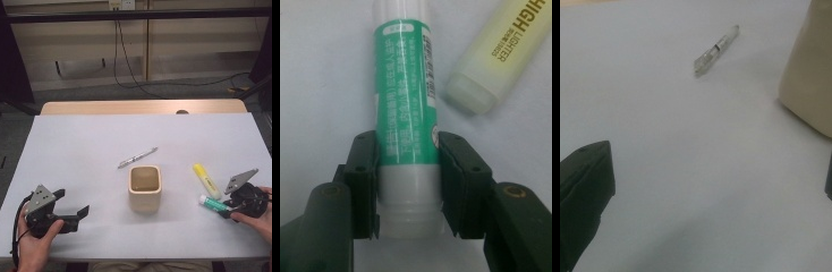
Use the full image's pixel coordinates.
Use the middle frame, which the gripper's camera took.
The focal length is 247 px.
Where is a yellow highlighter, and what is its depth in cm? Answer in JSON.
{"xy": [501, 51], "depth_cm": 10.7}
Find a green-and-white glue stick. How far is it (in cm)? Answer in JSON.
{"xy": [406, 129], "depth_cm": 8.2}
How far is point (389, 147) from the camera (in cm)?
8.4
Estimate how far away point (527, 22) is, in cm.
10.9
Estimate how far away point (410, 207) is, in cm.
8.0
